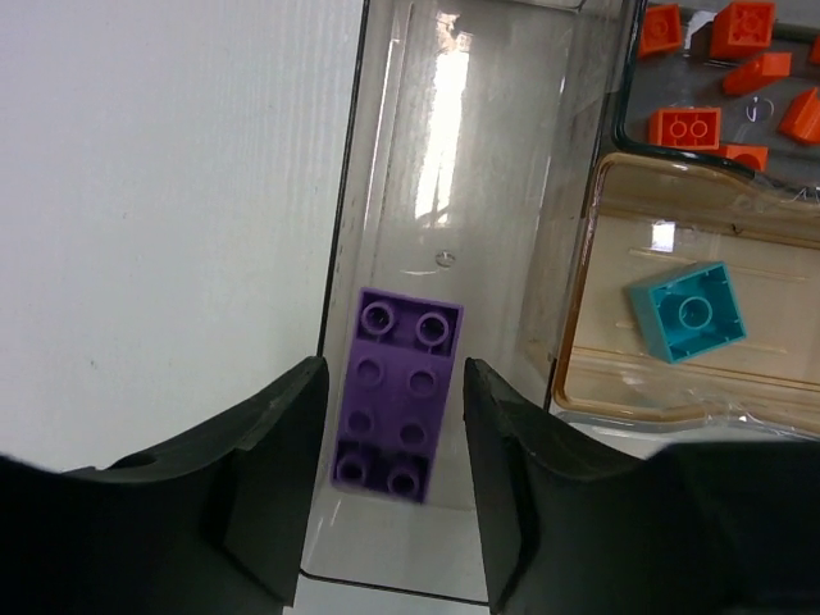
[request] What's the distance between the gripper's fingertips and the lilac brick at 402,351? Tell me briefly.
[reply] Distance is 1.0 centimetres.
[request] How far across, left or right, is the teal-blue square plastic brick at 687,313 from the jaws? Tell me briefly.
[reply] Just about 11.4 centimetres to the right.
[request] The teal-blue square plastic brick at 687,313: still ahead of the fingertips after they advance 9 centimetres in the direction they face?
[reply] no
